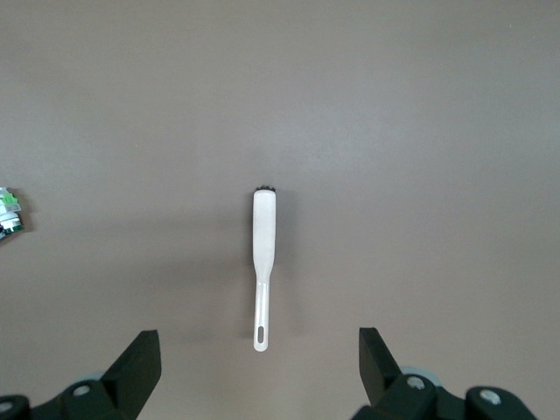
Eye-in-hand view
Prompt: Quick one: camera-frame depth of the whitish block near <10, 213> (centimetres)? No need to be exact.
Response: about 60 centimetres

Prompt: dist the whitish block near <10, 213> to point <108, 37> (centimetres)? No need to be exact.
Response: about 36 centimetres

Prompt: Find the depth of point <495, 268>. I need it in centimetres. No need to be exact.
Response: about 65 centimetres

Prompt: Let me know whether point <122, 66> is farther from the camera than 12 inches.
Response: yes

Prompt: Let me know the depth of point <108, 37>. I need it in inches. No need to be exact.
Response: about 23 inches

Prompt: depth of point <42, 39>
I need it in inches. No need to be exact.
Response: about 23 inches

